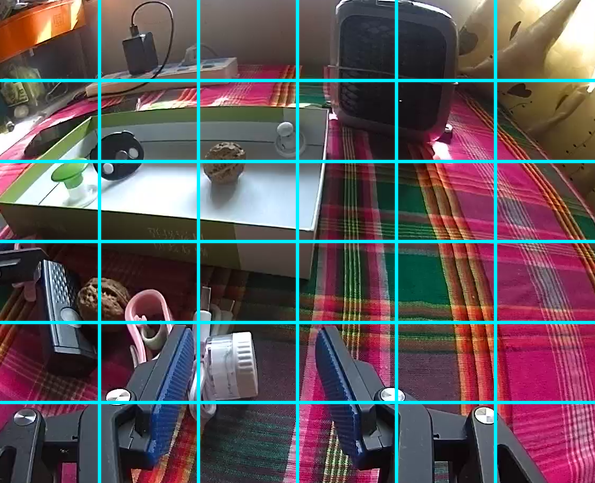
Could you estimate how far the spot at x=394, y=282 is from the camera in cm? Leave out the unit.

17.4

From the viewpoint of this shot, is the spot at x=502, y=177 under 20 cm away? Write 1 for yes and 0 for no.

0

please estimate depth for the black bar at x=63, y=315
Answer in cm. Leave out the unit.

12.6

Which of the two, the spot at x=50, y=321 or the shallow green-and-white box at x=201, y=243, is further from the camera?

shallow green-and-white box at x=201, y=243

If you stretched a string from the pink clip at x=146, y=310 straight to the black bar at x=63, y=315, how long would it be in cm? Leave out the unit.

4.4

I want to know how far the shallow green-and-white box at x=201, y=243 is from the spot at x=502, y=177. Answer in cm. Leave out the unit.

27.3

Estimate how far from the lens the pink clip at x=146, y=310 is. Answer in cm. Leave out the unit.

14.2

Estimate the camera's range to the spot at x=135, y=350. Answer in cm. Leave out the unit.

12.4

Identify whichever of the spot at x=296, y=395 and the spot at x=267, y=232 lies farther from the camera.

spot at x=267, y=232

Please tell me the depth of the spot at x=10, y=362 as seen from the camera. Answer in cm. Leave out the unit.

12.1

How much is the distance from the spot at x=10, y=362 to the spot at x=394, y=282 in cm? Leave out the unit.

22.4

